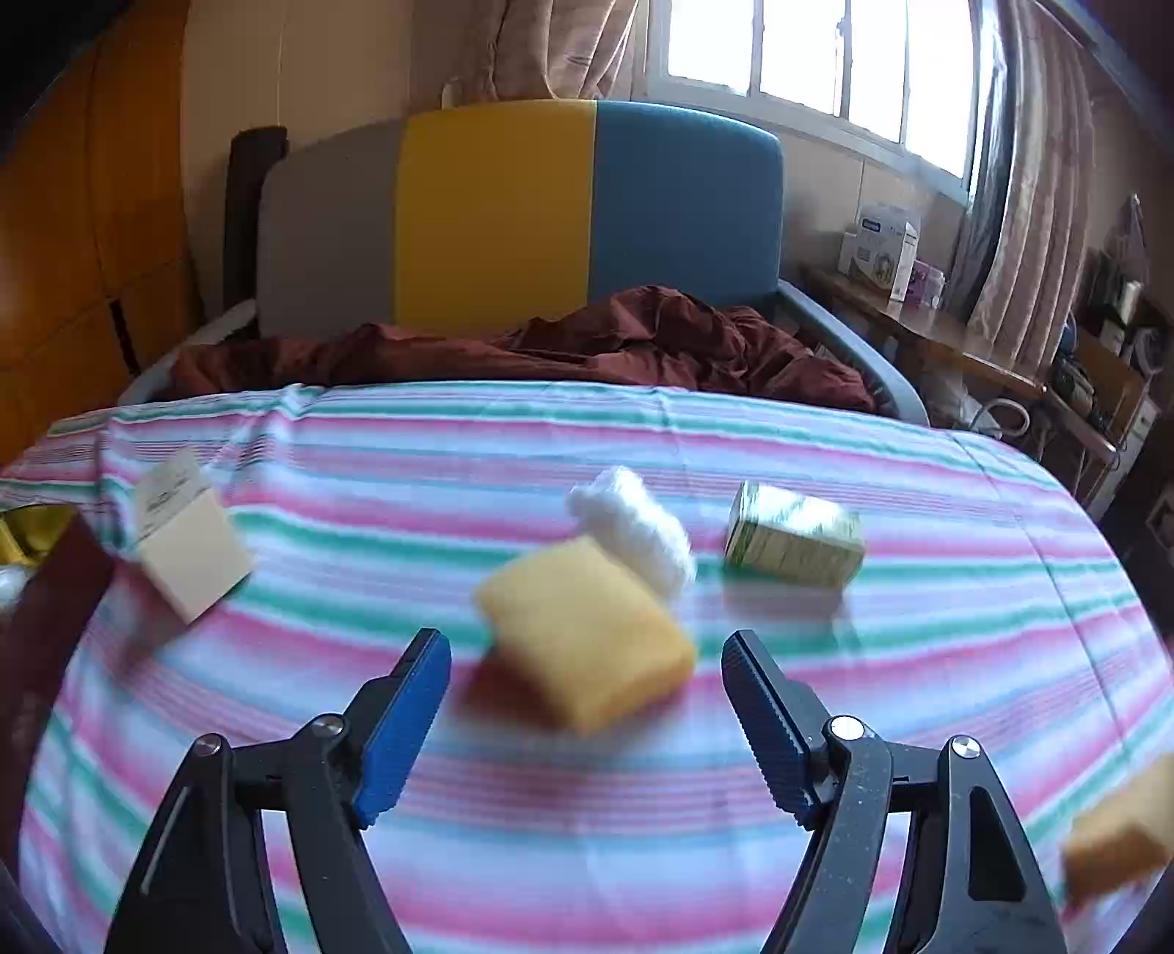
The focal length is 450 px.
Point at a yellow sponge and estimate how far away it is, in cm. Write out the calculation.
Position in the image: (577, 621)
Edge pixels: (525, 556), (639, 706)
Size in pixels = √((639 − 525)² + (706 − 556)²) = 188 px
True size ≈ 7.0 cm
Depth = focal length × true size ÷ size in pixels = 450 × 7.0 ÷ 188 = 16.8 cm
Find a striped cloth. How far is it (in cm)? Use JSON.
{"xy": [532, 806], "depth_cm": 13.1}
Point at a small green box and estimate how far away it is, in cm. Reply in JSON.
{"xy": [789, 534], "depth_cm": 20.3}
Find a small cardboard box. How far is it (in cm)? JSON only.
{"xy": [886, 233], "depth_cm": 73.3}
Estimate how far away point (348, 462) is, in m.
0.264
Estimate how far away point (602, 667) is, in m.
0.141
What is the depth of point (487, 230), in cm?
69.6
